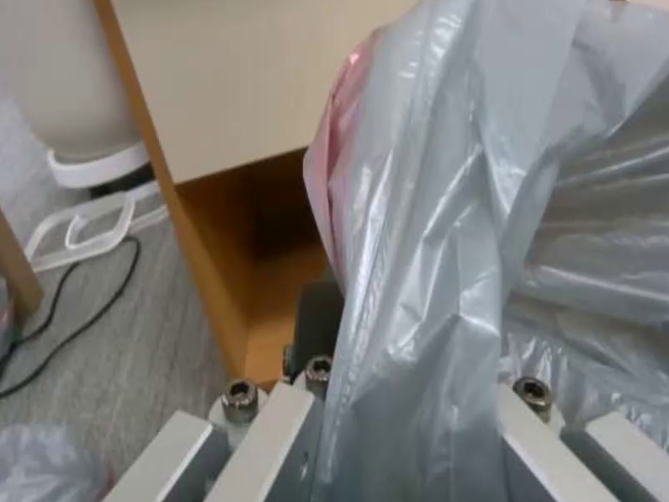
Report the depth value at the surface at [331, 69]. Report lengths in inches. Approximately 12.5 inches
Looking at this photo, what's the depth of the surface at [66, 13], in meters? Approximately 0.788 meters
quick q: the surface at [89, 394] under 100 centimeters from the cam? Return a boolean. True
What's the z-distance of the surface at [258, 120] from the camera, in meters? Approximately 0.328 meters
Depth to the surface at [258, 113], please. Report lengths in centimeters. Approximately 32.6 centimeters
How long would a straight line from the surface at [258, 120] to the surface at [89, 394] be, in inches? Approximately 19.2 inches
